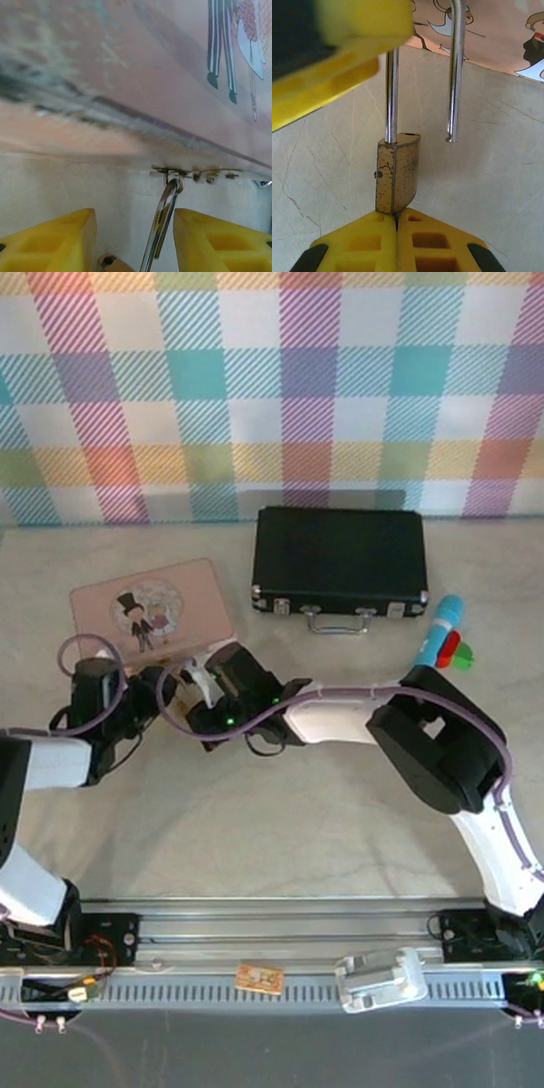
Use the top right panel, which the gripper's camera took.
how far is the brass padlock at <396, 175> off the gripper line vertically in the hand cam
Up 0.025 meters
